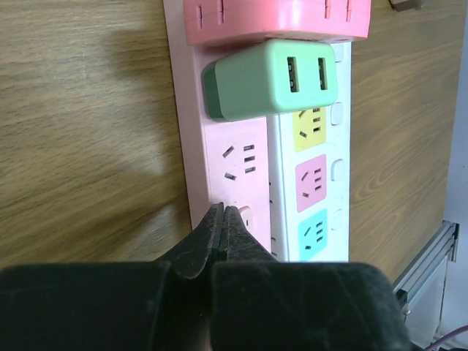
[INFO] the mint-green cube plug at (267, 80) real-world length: 57 mm.
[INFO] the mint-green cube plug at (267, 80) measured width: 24 mm.
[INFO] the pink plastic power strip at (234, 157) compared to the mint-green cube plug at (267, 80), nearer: The mint-green cube plug.
